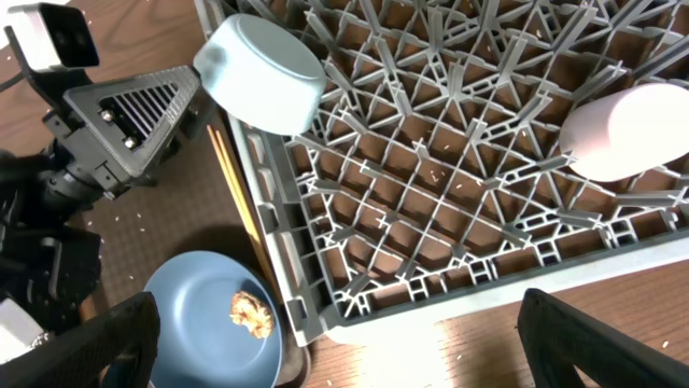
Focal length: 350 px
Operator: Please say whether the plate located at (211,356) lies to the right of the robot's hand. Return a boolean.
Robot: False
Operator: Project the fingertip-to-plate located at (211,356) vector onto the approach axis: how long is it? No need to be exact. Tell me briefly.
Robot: 25 cm in the pointing direction.
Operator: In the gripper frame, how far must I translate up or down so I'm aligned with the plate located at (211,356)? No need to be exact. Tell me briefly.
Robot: 31 cm down.
